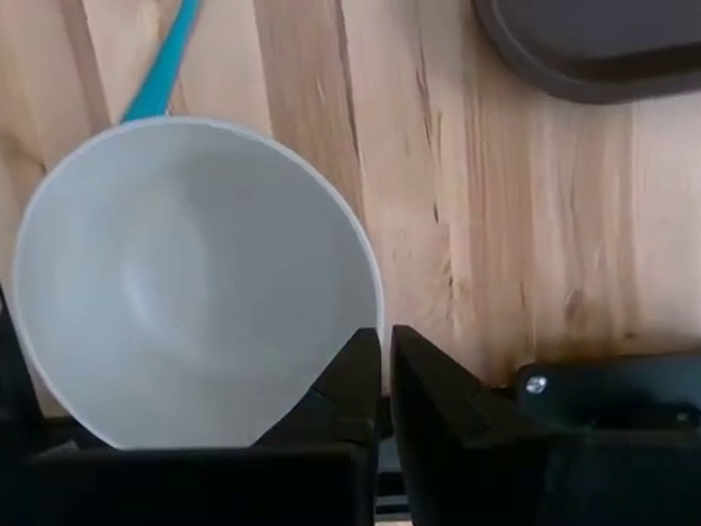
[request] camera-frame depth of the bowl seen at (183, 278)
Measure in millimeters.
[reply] 276
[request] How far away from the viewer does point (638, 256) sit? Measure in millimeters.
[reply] 266
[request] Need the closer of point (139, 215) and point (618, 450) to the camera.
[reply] point (618, 450)
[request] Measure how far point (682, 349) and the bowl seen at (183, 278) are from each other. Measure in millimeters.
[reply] 296
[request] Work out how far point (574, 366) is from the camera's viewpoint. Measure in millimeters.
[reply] 265
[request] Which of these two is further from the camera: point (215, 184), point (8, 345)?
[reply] point (8, 345)
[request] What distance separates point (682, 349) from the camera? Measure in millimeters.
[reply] 282
